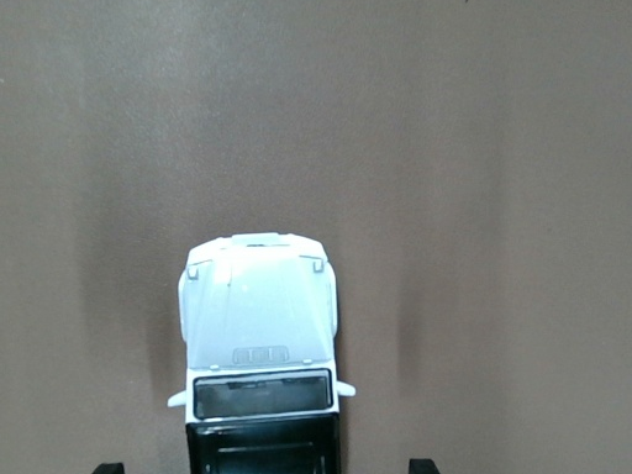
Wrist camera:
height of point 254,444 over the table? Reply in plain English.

Relative to the table, the height of point 254,444 is 5 cm.

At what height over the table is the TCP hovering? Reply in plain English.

The fingertips are 2 cm off the table.

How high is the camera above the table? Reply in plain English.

The lens's height over the table is 18 cm.

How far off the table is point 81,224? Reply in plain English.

Relative to the table, the height of point 81,224 is 0 cm.

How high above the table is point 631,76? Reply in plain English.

Measured up from the table, point 631,76 is at 0 cm.

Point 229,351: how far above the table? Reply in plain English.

Measured up from the table, point 229,351 is at 3 cm.

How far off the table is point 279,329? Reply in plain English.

Measured up from the table, point 279,329 is at 3 cm.

